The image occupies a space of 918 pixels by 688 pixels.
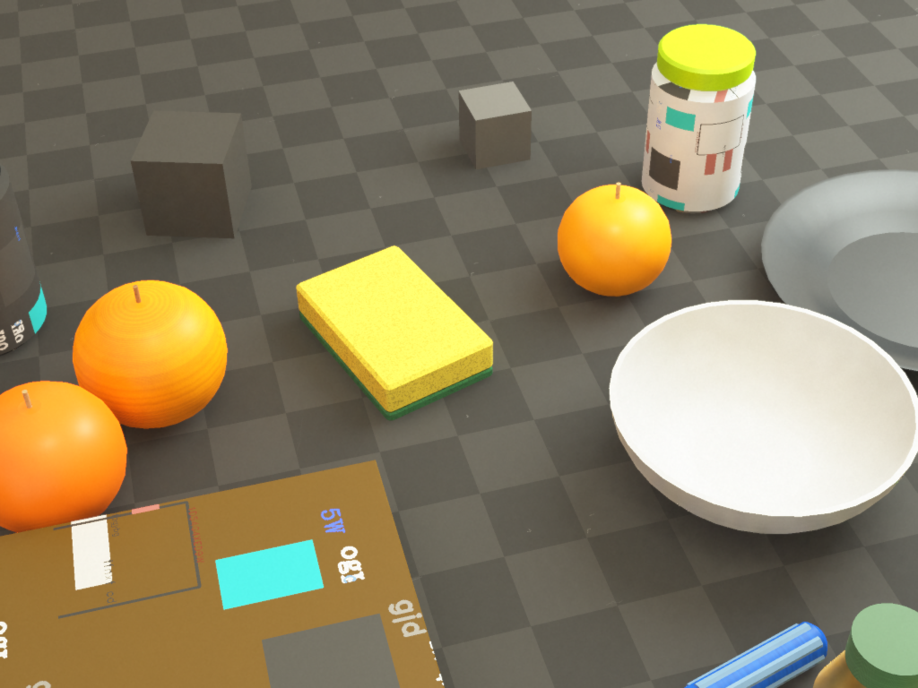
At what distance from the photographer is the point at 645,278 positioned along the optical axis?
778 millimetres

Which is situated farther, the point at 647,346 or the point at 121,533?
the point at 647,346

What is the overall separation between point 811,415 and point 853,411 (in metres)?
0.023

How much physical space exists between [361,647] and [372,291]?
251mm

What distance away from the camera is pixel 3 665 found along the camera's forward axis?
22.66 inches

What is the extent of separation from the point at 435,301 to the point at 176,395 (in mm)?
160

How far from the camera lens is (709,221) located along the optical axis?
33.84 inches

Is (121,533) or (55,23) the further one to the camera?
(55,23)

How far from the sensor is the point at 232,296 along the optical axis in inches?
31.92

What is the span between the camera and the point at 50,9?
1.085m

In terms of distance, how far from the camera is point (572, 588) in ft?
2.110

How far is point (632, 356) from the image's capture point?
704 mm

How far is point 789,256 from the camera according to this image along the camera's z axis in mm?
807

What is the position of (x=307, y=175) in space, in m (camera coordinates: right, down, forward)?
(-0.103, -0.115, 0.905)

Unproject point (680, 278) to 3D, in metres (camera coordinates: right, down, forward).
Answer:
(0.136, -0.040, 0.817)

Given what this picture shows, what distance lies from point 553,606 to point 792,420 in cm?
17.9

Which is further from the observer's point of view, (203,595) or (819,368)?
(819,368)
